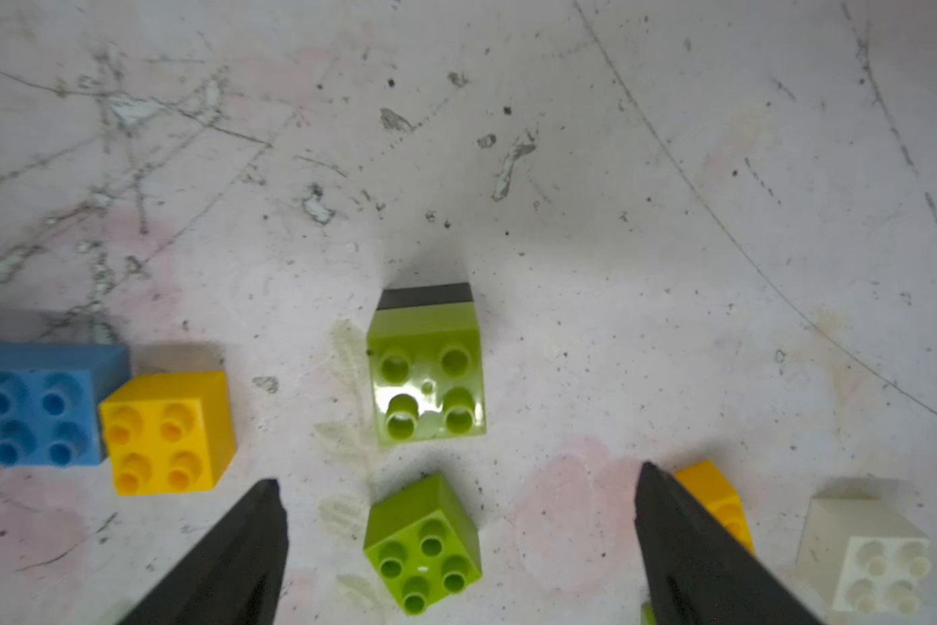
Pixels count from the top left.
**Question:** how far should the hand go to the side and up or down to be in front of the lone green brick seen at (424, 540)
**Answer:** left by 0.5 in, down by 2.6 in

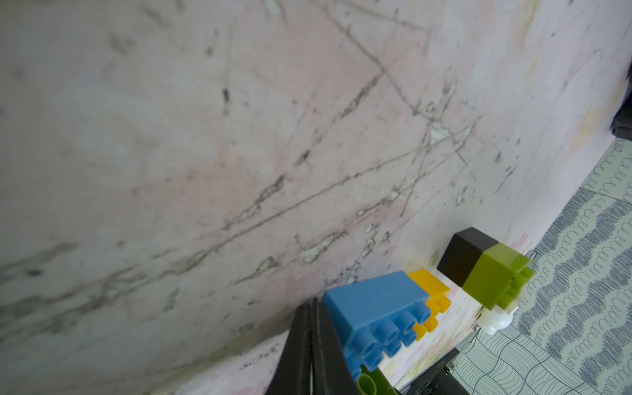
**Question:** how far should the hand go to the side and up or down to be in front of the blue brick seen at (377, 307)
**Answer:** right by 1.1 in, up by 0.1 in

